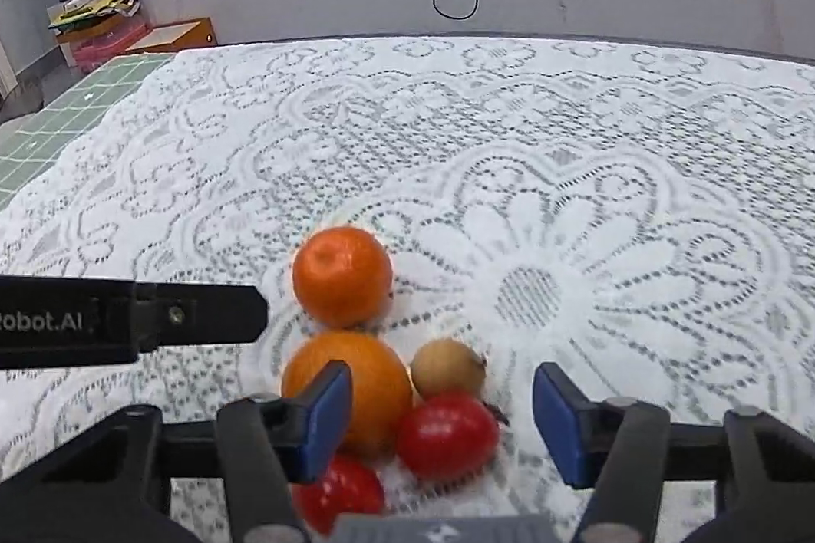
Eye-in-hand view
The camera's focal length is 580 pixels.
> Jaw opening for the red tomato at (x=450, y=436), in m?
0.034 m
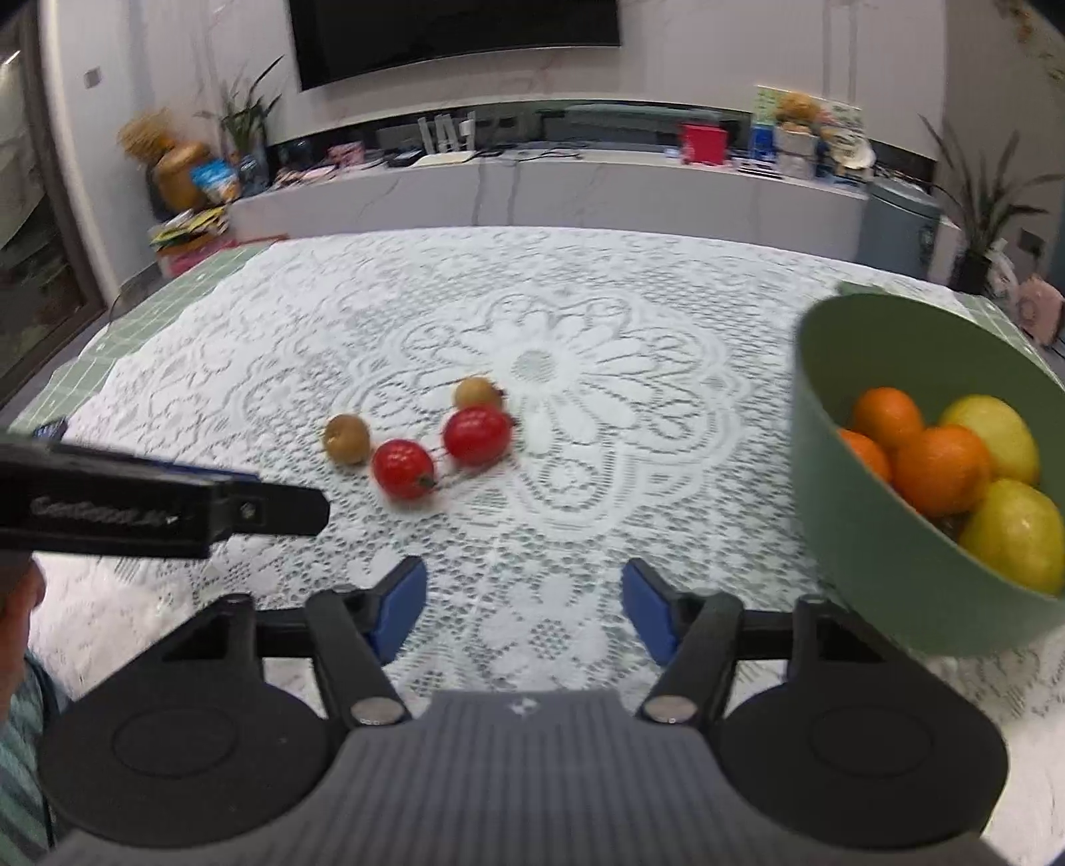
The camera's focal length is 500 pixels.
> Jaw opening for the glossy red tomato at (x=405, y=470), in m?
0.030 m
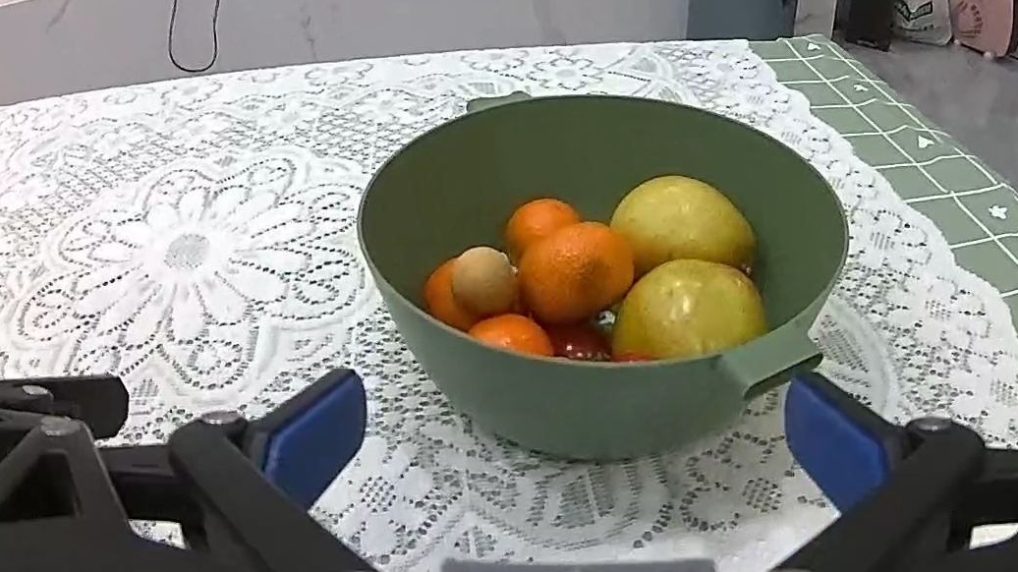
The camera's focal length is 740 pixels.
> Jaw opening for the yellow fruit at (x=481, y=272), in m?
0.026 m
